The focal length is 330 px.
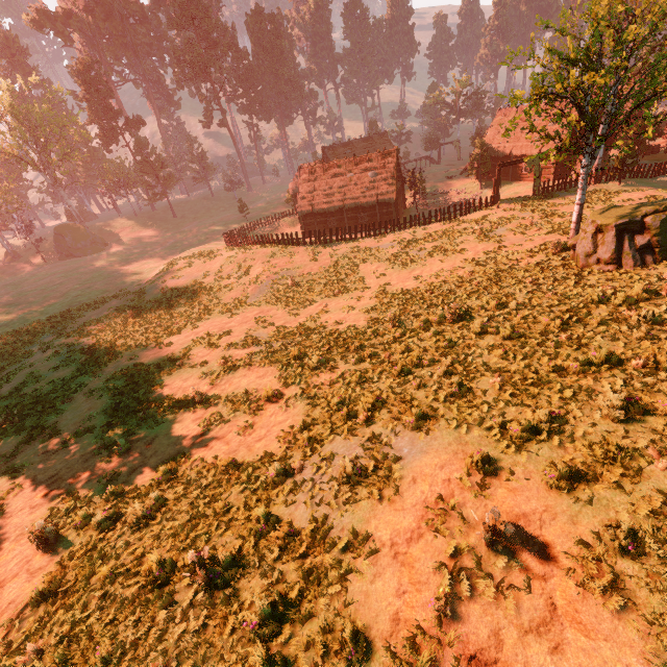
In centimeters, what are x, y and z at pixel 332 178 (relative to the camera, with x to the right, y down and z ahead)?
(-6, -1893, 4078)

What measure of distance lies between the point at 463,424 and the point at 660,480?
133 inches

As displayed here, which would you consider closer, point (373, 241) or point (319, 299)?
point (319, 299)

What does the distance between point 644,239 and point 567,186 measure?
25.8m

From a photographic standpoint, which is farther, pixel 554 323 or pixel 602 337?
pixel 554 323

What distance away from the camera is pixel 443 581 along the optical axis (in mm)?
5062

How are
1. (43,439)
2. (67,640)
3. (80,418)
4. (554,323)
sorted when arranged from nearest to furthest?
(67,640), (554,323), (43,439), (80,418)

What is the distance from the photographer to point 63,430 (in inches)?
562

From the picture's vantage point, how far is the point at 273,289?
987 inches

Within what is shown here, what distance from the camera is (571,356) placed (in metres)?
8.98

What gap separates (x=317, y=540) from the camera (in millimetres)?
6383

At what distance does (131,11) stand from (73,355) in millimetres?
81483

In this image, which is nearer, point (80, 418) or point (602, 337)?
point (602, 337)

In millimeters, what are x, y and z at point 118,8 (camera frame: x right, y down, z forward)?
(-39727, -59927, 61562)

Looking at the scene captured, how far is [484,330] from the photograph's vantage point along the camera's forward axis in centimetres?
1188

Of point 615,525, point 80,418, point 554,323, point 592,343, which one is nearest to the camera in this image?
point 615,525

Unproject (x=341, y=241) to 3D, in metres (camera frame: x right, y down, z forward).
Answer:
(0.74, -8.70, 31.45)

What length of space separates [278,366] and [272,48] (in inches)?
3006

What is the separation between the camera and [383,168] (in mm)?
38906

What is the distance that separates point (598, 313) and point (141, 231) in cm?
6860

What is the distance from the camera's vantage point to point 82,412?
50.6 feet

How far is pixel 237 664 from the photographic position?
491 centimetres

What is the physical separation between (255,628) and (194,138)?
7787cm
